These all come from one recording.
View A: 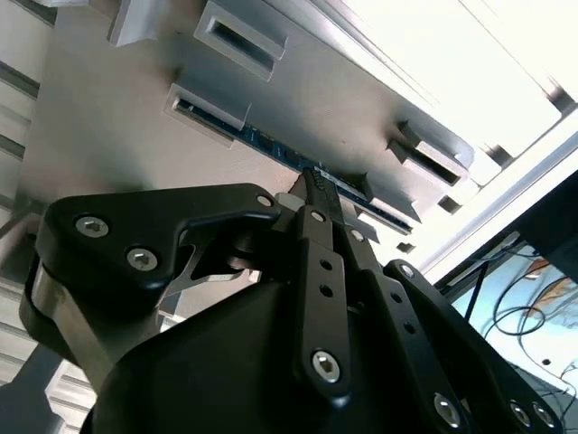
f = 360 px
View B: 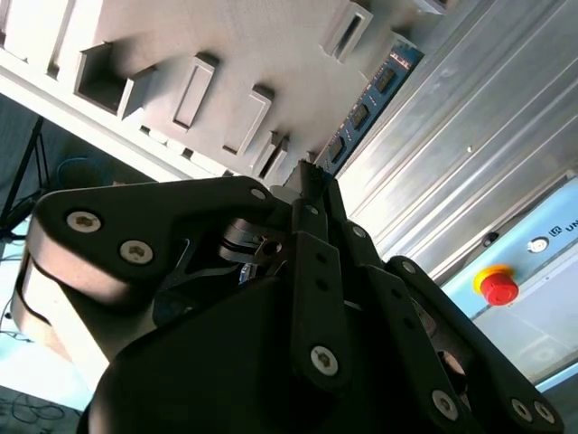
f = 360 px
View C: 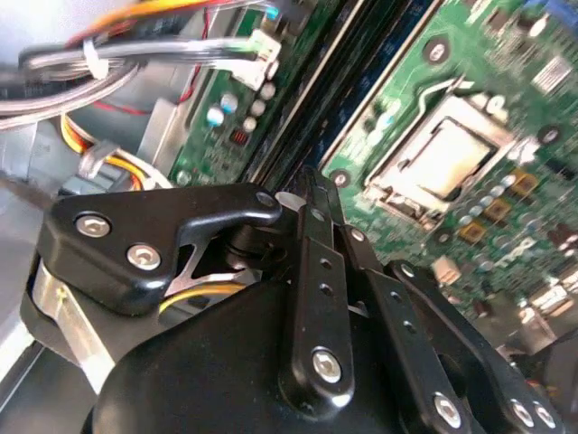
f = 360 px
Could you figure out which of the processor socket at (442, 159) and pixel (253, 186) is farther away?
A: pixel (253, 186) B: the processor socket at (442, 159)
B
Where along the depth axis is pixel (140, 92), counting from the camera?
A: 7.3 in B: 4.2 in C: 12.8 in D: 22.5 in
A
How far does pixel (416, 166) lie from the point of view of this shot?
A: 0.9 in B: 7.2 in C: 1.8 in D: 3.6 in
B
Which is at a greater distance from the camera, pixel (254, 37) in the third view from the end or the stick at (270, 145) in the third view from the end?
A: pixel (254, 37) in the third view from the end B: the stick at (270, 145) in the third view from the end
B
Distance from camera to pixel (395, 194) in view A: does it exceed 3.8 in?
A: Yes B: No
A
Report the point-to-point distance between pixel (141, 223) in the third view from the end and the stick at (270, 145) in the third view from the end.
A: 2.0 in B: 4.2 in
B
